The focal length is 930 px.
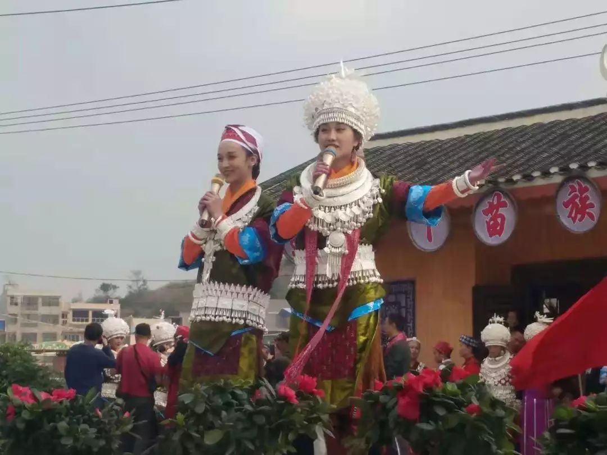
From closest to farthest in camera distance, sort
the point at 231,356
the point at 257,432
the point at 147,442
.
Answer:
the point at 257,432, the point at 231,356, the point at 147,442

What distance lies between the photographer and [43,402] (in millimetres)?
4121

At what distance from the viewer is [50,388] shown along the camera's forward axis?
6461 millimetres

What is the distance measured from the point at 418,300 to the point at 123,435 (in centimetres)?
495

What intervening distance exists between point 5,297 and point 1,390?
21.2 m

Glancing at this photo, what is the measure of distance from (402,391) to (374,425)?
190mm

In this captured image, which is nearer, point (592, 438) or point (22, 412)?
point (592, 438)

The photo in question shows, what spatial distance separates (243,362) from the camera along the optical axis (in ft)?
14.6

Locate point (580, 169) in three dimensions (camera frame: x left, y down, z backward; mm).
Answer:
(-2037, -427, -6816)

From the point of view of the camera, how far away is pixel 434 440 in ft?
10.9

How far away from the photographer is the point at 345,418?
402cm

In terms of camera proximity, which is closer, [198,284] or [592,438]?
[592,438]

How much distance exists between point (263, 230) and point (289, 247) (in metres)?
1.43

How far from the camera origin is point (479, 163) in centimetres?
859

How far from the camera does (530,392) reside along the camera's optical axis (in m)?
5.57

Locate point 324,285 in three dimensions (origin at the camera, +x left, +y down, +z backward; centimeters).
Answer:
(-9, 26, -414)

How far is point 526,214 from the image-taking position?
319 inches

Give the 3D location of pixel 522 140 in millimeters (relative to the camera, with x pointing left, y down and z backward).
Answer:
(-2139, -852, -9047)

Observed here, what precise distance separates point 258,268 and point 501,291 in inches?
172

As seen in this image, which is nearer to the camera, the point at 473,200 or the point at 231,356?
the point at 231,356

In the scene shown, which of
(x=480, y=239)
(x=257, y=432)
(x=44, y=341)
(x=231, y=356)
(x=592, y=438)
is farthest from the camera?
(x=44, y=341)

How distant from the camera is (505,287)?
8.45 metres

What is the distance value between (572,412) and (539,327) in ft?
10.6
